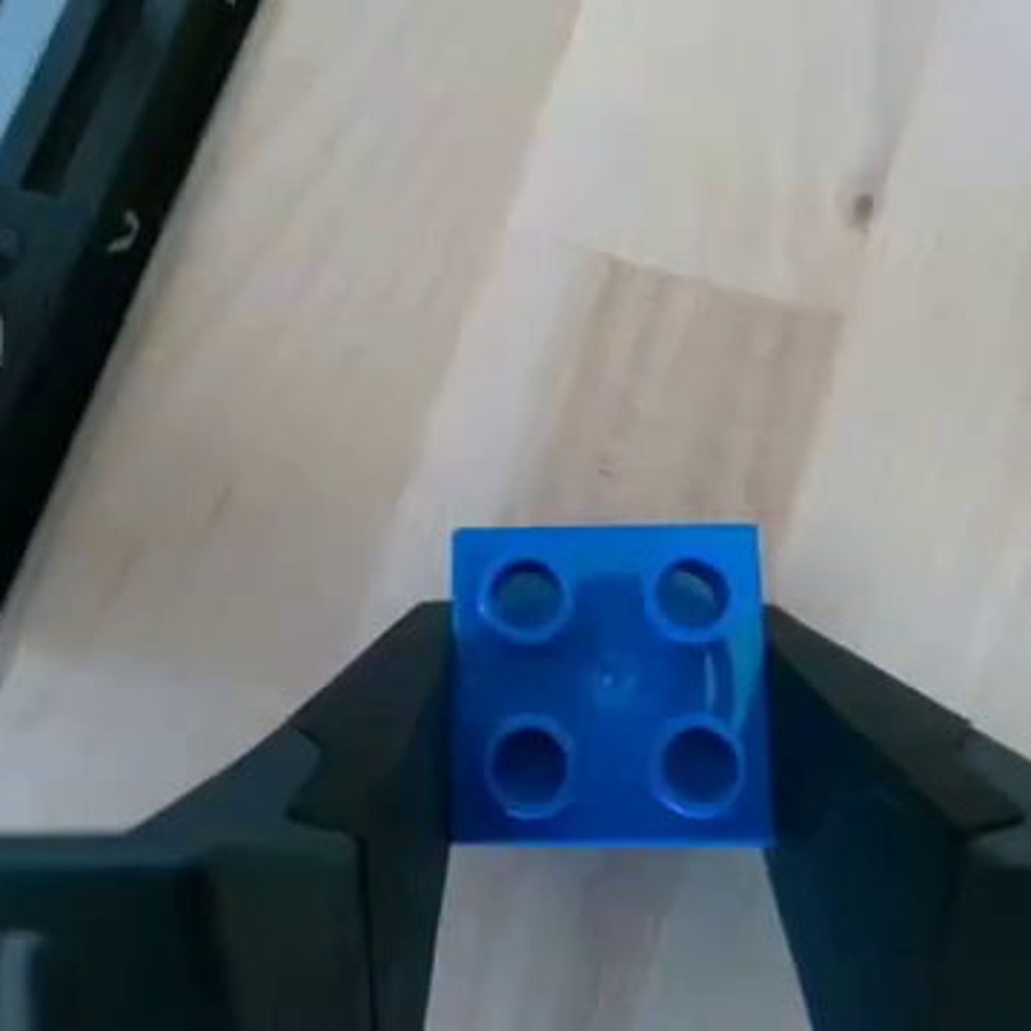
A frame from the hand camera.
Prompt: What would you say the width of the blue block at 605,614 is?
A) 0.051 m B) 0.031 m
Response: B)

